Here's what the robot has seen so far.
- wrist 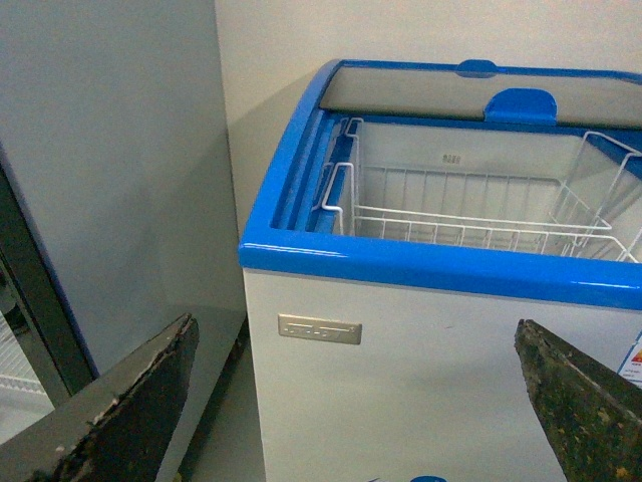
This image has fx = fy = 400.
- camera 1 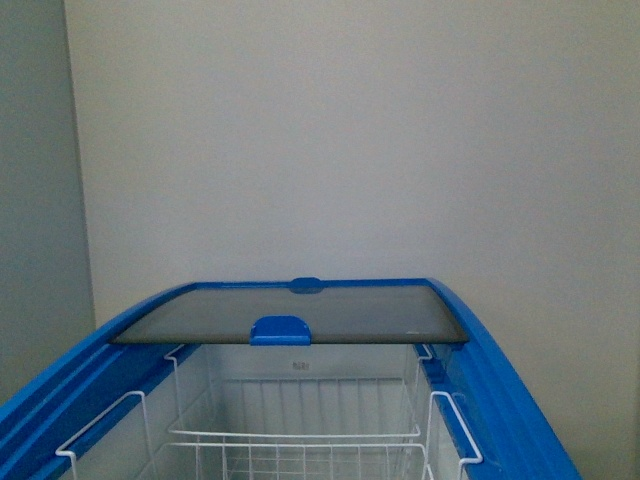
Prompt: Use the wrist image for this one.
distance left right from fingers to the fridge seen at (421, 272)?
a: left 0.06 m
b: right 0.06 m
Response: b

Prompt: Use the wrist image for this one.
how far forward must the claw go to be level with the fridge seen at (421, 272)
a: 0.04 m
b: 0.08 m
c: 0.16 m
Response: c

